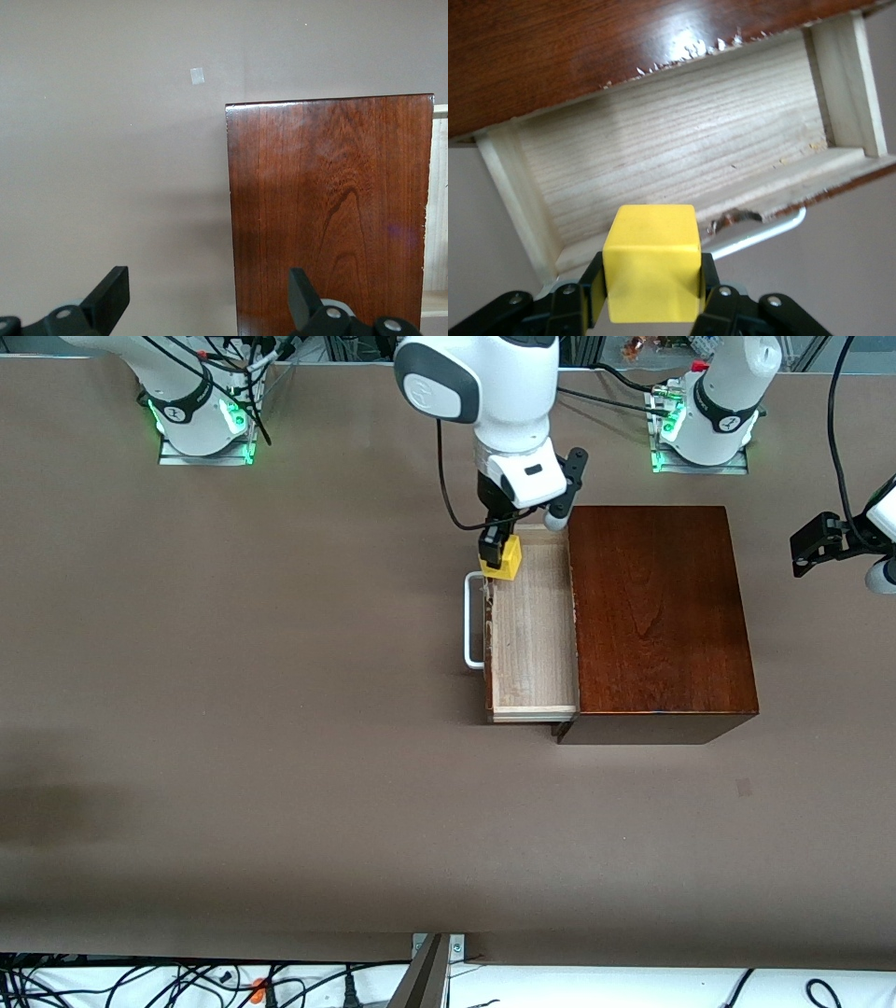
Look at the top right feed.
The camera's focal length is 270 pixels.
The z-distance from the camera to the tray at pixel (679, 146) is 26.6 cm.
Side to side, the width of the block at pixel (651, 262) is about 4.9 cm.
From the tray at pixel (679, 146) to the block at pixel (651, 262) it is 14.9 cm.
